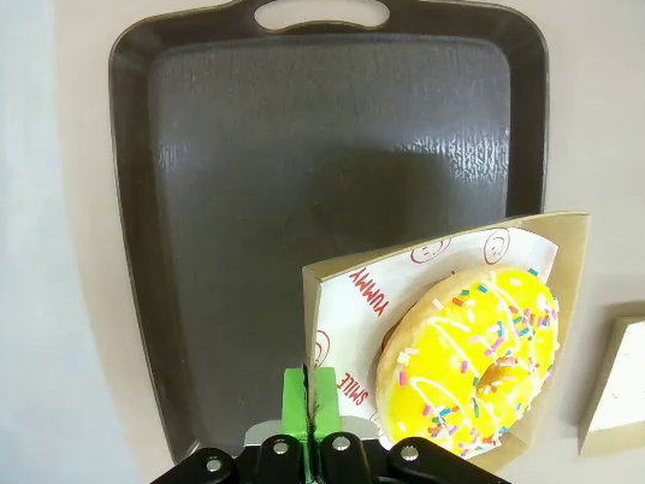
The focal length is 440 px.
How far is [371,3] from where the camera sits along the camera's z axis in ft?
0.830

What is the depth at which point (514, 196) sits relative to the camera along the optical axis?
280 mm

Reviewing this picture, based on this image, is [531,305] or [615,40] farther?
[615,40]

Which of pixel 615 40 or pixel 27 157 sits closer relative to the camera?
pixel 615 40

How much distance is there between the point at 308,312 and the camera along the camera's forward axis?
0.453ft

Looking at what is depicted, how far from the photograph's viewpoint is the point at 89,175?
0.303 metres

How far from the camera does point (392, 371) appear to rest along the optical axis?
0.144m

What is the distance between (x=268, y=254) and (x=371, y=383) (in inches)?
6.67

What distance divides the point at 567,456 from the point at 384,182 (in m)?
0.331

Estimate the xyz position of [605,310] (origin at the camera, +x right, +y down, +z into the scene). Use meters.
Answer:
(0.235, 0.054, 0.305)

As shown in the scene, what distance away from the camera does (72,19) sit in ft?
0.882

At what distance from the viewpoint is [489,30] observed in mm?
246

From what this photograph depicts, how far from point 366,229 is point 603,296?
20.5cm

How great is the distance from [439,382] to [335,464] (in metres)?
0.062

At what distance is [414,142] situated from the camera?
279 mm

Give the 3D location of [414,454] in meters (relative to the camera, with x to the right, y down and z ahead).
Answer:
(0.022, 0.051, 0.095)

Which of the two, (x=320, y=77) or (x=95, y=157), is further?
(x=95, y=157)
